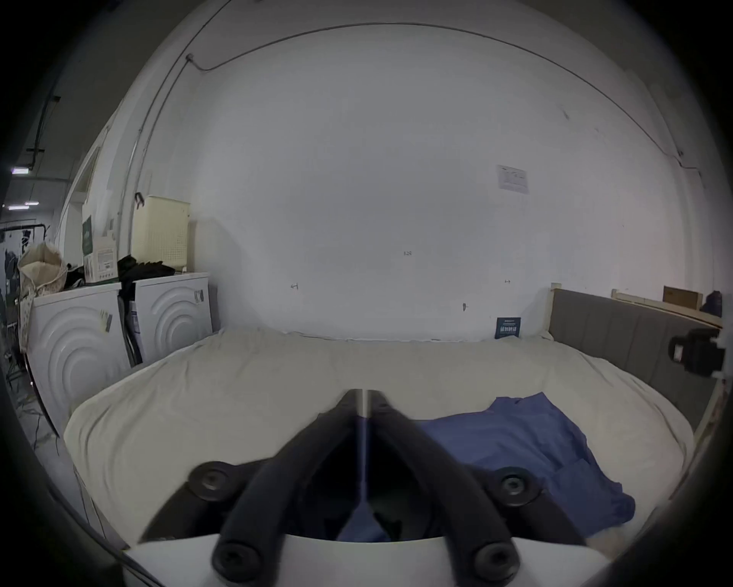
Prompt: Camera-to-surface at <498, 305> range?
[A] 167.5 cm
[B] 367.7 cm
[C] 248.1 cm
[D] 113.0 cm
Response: [D] 113.0 cm

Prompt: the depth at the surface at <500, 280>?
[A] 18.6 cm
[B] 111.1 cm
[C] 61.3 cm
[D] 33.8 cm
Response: [B] 111.1 cm

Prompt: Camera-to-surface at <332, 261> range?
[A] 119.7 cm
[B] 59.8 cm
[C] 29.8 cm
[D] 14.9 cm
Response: [A] 119.7 cm

